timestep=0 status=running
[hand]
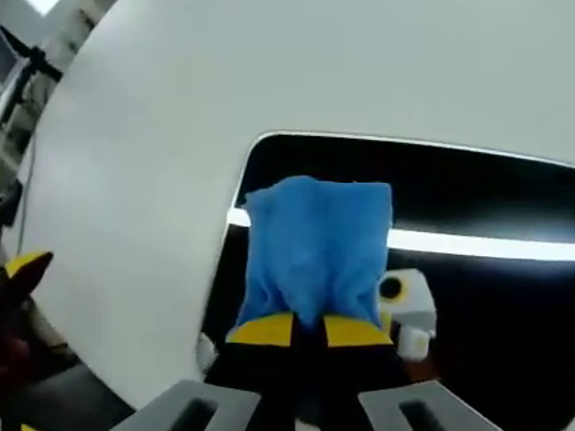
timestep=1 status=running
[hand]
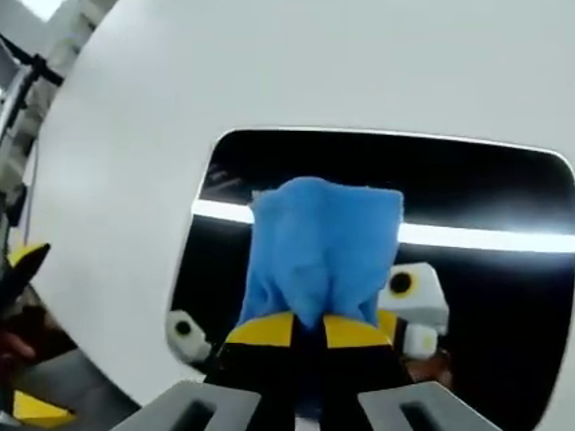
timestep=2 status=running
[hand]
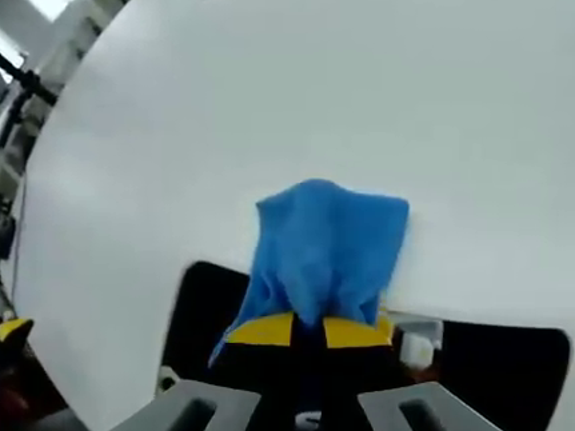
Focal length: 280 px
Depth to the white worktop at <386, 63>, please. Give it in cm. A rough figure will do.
roughly 17 cm

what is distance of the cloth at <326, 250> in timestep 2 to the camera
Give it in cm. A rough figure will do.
roughly 11 cm

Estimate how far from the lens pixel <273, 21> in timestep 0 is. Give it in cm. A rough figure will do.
roughly 22 cm

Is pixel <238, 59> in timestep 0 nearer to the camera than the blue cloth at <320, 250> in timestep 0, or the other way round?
the blue cloth at <320, 250> in timestep 0

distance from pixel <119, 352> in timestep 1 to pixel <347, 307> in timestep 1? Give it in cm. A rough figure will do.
roughly 21 cm

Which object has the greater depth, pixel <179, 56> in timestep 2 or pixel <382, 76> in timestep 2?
pixel <179, 56> in timestep 2

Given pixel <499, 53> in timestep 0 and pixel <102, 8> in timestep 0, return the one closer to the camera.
pixel <499, 53> in timestep 0

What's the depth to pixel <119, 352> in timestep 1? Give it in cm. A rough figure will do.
roughly 19 cm

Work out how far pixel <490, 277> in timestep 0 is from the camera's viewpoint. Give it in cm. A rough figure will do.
roughly 11 cm

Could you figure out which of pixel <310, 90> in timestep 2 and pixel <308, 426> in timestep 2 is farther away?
pixel <310, 90> in timestep 2

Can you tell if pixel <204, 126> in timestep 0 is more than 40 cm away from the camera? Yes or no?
no

